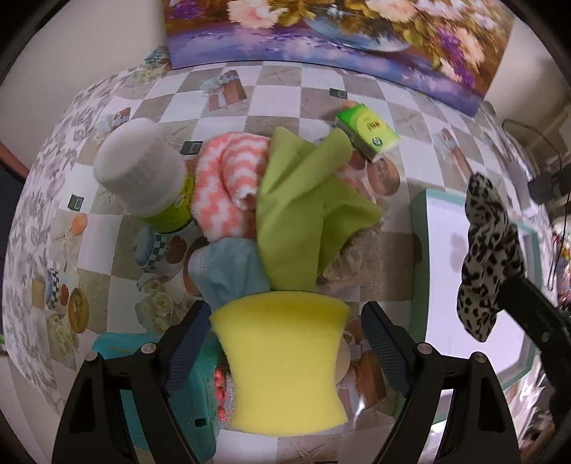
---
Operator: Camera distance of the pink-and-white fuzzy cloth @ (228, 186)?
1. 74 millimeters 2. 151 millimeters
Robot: 2. 151 millimeters
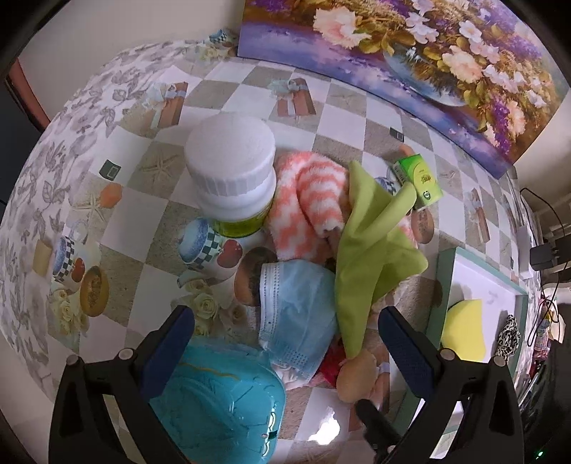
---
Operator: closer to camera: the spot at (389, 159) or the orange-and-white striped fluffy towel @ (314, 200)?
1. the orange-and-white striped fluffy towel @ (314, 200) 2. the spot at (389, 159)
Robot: 1. the orange-and-white striped fluffy towel @ (314, 200)
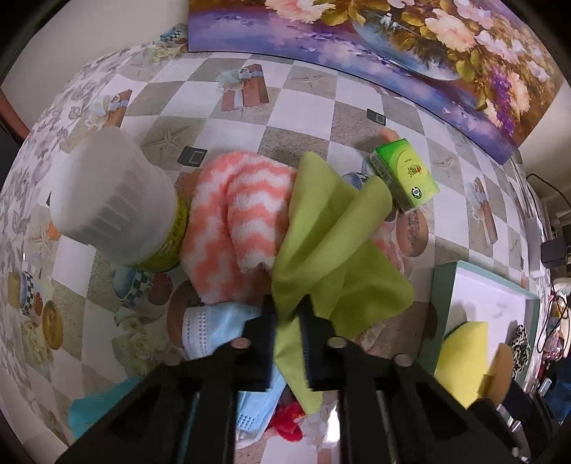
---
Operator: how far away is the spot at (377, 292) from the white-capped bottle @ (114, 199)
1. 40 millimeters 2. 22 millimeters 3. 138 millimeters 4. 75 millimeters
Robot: 3. 138 millimeters
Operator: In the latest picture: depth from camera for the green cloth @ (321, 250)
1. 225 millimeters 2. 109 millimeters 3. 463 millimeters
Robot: 2. 109 millimeters
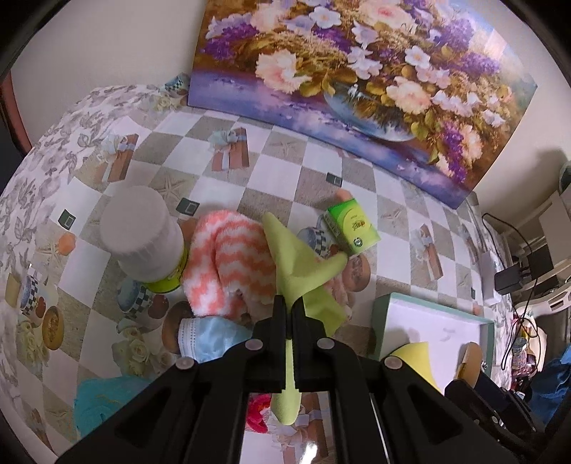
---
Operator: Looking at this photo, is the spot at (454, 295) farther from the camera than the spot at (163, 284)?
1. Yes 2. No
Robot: 1. Yes
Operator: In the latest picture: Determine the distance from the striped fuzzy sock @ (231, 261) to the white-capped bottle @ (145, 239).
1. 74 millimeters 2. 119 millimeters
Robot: 1. 74 millimeters
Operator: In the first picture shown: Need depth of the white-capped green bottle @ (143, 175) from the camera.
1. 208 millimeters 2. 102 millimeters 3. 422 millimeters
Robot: 2. 102 millimeters
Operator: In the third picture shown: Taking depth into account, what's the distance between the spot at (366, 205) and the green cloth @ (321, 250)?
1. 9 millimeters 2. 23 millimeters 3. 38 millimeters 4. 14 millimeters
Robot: 3. 38 millimeters
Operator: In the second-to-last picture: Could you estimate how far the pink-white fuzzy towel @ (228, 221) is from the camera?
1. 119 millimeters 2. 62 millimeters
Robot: 1. 119 millimeters
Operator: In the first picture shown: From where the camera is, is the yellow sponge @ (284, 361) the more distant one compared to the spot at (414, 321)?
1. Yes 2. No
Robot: 2. No
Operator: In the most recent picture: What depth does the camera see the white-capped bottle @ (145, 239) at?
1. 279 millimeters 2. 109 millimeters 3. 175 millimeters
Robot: 2. 109 millimeters
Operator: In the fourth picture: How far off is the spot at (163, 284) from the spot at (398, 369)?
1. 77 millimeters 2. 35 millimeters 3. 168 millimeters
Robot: 3. 168 millimeters
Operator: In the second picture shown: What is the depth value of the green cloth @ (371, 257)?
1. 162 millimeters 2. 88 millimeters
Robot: 1. 162 millimeters
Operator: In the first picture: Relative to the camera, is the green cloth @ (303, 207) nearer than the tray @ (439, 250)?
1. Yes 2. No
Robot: 1. Yes
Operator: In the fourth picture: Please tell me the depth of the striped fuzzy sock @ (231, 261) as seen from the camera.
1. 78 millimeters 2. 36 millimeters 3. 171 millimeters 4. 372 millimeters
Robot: 3. 171 millimeters
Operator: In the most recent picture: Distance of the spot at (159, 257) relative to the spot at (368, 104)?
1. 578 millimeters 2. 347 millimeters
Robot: 2. 347 millimeters
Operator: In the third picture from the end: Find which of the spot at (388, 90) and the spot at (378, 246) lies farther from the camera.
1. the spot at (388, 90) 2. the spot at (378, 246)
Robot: 1. the spot at (388, 90)
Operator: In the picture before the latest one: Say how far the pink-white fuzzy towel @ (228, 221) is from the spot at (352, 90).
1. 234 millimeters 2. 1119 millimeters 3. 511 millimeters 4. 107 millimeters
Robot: 1. 234 millimeters
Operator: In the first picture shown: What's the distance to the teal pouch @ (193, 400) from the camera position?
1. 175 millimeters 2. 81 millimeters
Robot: 2. 81 millimeters
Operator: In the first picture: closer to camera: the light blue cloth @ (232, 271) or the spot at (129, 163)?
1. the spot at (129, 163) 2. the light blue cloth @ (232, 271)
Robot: 1. the spot at (129, 163)
